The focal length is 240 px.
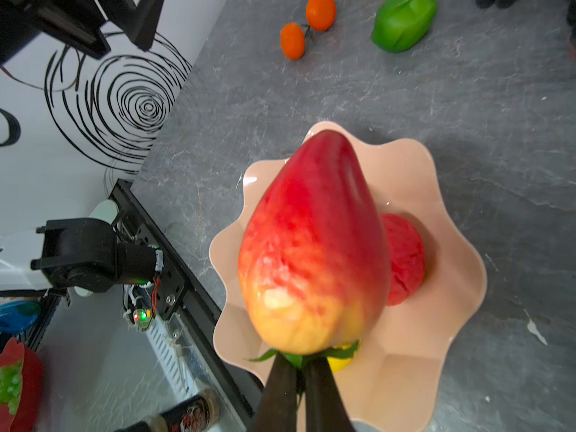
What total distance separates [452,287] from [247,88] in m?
0.422

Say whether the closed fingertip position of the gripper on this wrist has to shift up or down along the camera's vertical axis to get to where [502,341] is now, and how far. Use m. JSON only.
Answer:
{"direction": "down", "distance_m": 0.041}

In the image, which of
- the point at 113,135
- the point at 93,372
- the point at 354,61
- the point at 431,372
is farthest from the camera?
the point at 113,135

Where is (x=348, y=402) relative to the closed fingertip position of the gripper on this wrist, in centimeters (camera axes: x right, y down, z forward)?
(4.4, 8.6, 9.3)

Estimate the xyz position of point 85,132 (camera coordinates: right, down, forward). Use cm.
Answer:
(-44.5, -17.4, 55.4)

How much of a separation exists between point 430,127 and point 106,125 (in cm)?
66.1

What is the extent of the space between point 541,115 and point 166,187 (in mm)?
555

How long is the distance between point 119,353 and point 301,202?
52.3 cm

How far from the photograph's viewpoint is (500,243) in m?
0.193

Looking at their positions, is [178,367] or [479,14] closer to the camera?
[479,14]

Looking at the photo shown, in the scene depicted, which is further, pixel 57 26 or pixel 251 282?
pixel 57 26

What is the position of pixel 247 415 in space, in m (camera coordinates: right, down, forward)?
(-0.045, 0.213, 0.280)

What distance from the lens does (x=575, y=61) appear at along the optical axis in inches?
7.62

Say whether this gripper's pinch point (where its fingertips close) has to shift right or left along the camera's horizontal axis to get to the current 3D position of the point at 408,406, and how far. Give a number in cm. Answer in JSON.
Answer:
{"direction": "right", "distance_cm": 7.6}

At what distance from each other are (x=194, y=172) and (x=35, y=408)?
1.926ft

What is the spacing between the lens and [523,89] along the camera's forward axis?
0.685 ft

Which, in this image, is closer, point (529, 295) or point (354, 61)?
point (529, 295)

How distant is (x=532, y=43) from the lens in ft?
0.700

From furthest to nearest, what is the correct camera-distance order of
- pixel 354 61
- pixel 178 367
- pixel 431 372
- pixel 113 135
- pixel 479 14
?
1. pixel 113 135
2. pixel 178 367
3. pixel 354 61
4. pixel 479 14
5. pixel 431 372

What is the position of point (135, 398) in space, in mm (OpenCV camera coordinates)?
(-235, 265, 388)

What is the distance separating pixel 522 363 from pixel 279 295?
8.55 inches

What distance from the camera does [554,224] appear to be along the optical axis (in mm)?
178

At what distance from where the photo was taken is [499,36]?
23.0 centimetres

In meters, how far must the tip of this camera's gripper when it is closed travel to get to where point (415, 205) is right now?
0.159

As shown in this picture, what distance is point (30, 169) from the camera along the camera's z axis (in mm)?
522

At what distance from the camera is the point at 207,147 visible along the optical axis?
0.459m

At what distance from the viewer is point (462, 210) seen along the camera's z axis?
21.4 cm
